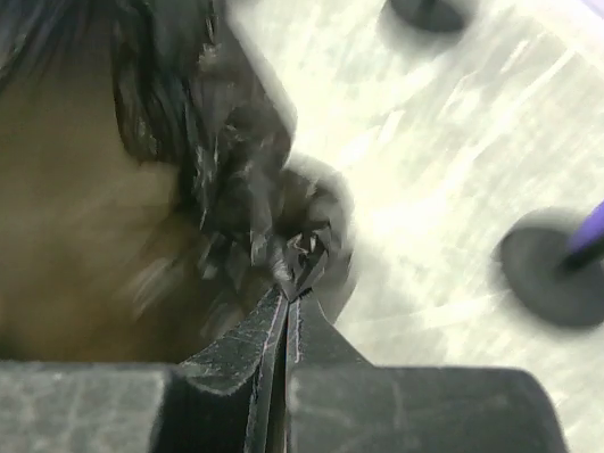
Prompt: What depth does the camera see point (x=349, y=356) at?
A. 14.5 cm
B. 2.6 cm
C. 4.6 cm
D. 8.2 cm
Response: D. 8.2 cm

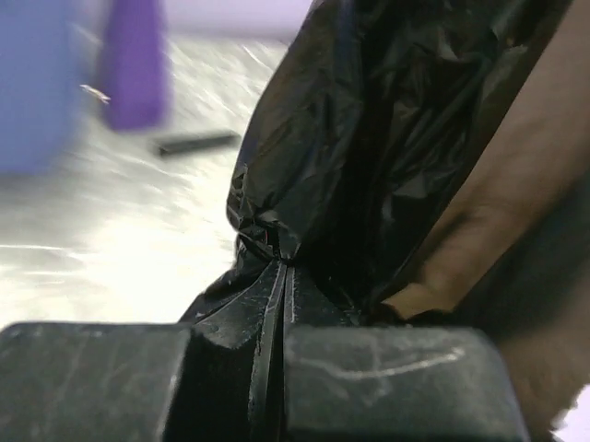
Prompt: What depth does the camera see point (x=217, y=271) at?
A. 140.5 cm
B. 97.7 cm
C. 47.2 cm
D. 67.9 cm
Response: C. 47.2 cm

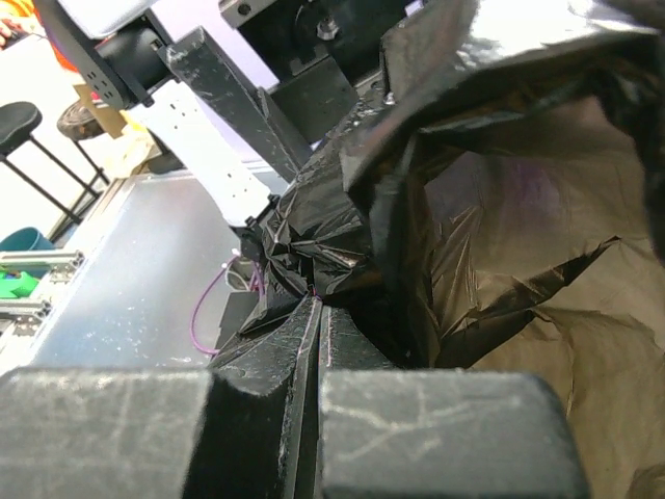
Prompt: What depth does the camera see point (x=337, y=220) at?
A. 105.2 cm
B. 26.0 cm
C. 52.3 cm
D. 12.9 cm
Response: D. 12.9 cm

